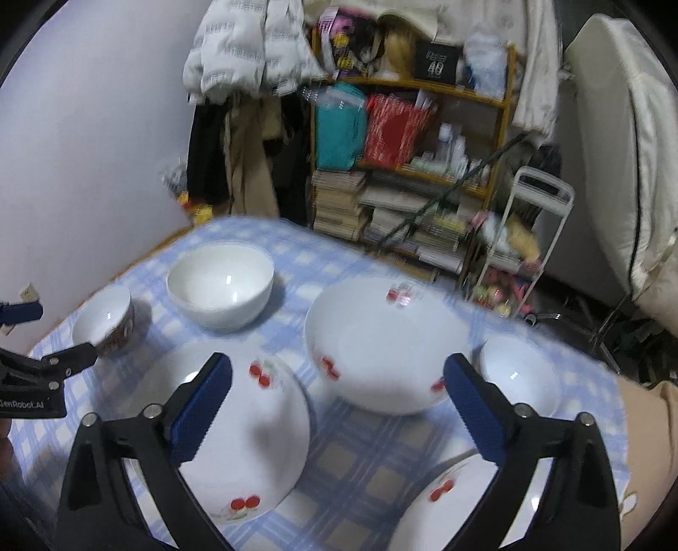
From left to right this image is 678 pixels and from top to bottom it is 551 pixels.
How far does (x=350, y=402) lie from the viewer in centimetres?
23.6

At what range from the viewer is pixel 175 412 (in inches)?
2.45

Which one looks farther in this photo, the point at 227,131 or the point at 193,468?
the point at 227,131

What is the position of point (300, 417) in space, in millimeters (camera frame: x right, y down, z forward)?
(-35, 125, 216)

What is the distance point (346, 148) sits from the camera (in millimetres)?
842

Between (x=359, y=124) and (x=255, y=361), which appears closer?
(x=255, y=361)

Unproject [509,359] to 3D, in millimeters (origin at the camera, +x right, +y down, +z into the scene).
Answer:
(197, 90, 244)

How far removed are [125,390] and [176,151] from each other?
1.130 m

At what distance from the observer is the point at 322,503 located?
159mm

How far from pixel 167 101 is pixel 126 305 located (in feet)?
3.567

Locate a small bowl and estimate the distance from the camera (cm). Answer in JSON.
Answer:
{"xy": [517, 377], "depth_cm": 23.9}

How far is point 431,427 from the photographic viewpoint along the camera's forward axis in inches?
8.32

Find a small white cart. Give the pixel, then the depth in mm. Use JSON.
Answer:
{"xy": [542, 196], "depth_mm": 506}

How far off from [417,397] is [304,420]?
0.115 meters

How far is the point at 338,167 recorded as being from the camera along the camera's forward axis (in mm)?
900

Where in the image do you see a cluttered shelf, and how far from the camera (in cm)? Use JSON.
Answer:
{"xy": [415, 140], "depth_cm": 80.7}

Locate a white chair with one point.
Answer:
[615,148]

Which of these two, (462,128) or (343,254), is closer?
(343,254)

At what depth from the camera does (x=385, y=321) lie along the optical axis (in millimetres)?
318

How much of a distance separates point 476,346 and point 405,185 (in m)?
0.768

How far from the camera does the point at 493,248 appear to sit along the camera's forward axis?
0.672m
